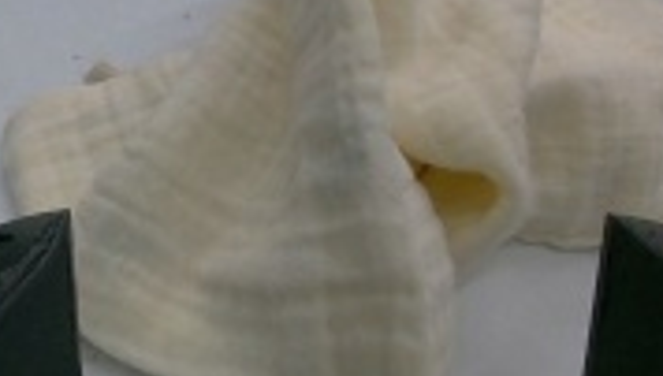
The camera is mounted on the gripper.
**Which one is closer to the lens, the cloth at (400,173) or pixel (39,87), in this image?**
Closer: the cloth at (400,173)

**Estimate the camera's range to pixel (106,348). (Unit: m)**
0.173 m or so.

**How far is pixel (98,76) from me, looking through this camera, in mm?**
Around 236 mm.

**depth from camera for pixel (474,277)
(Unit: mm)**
Maybe 199 mm.

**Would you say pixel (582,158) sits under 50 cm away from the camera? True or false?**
True

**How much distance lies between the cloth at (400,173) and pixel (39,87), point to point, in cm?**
13.1 cm or so.

